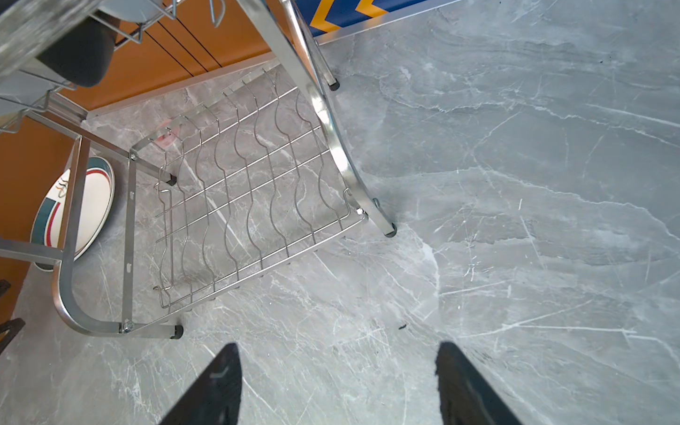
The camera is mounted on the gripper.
From the lens, point [61, 145] is about 71.5 cm away.
Behind point [129, 17], at a greater camera distance, sits point [118, 363], by 31.7 cm.
Looking through the camera, point [83, 13] is about 9.3 cm away.
Between point [653, 310] and point [319, 165], the one lying at greater depth is point [319, 165].
